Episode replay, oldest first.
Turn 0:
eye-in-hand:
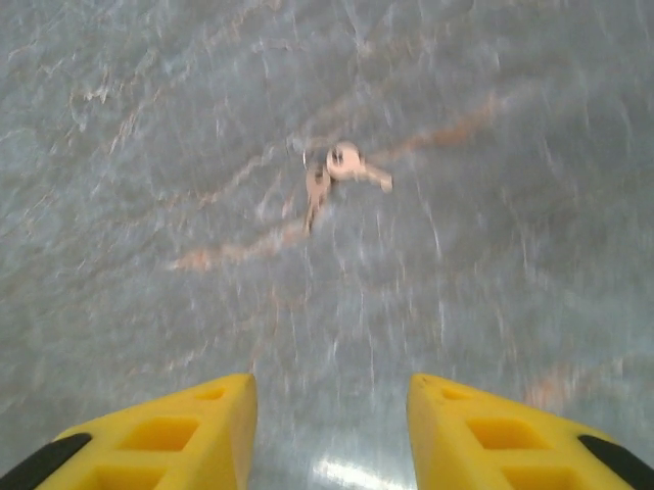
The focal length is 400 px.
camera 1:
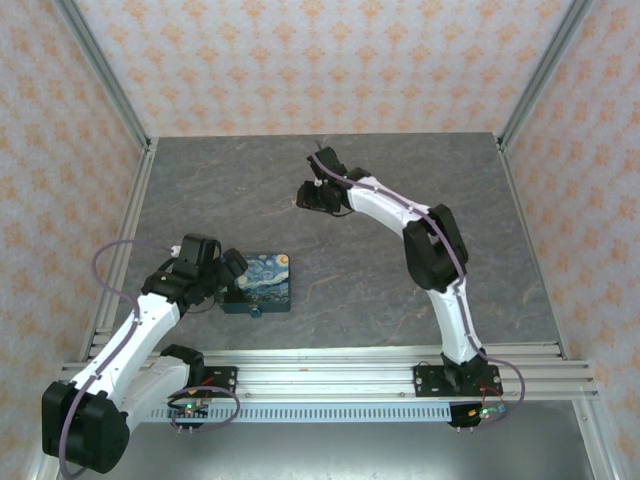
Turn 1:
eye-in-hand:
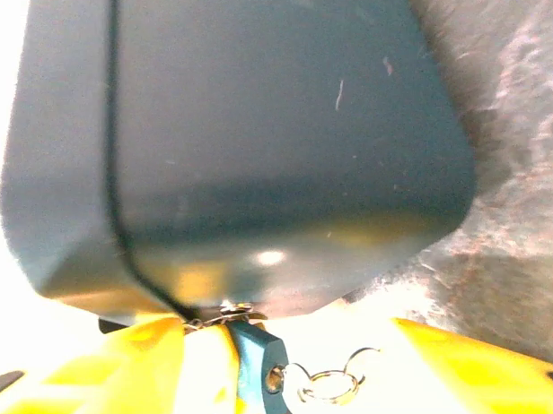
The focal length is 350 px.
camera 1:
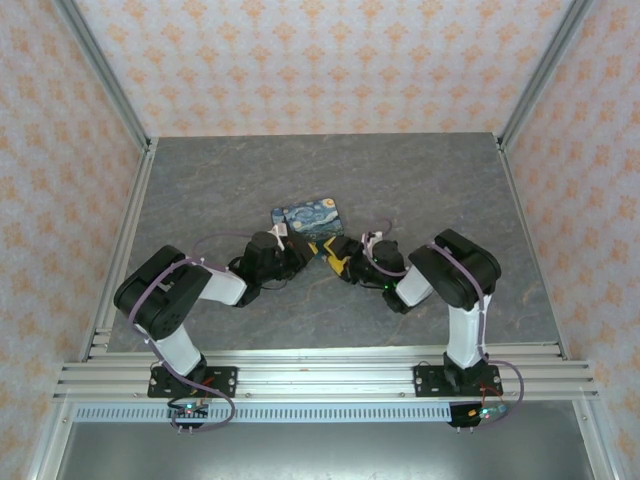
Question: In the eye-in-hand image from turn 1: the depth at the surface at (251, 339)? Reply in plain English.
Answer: The estimated depth of the surface at (251, 339) from the camera is 11.0 cm.

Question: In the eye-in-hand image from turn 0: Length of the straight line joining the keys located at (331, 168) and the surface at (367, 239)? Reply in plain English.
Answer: Straight-line distance, the keys located at (331, 168) to the surface at (367, 239): 3.5 cm.

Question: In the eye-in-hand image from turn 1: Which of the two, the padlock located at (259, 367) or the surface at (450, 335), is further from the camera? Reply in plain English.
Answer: Between the padlock located at (259, 367) and the surface at (450, 335), the greater distance from the camera belongs to the padlock located at (259, 367).

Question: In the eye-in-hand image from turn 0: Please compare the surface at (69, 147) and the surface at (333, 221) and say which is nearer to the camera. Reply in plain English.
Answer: When the surface at (69, 147) and the surface at (333, 221) are compared by distance to the camera, the closer is the surface at (333, 221).

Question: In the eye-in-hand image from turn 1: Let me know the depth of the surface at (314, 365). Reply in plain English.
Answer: Relative to the camera, the surface at (314, 365) sits at a depth of 27.7 cm.

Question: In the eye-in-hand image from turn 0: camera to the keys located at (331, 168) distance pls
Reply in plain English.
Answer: From the look of it, the keys located at (331, 168) are 17.3 cm from the camera.

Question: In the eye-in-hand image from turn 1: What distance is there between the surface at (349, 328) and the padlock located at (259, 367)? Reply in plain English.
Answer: A straight line from the surface at (349, 328) to the padlock located at (259, 367) would be 8.5 cm long.

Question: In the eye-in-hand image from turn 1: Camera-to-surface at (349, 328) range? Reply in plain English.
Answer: The surface at (349, 328) has a depth from the camera of 17.8 cm.

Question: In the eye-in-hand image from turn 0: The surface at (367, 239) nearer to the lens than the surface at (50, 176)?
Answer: yes

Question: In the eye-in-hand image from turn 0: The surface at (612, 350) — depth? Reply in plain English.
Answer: Measured from the camera, the surface at (612, 350) is 12.9 cm away.

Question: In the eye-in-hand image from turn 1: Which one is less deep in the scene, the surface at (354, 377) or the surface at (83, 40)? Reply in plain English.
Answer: Out of the surface at (354, 377) and the surface at (83, 40), closest to the camera is the surface at (83, 40).

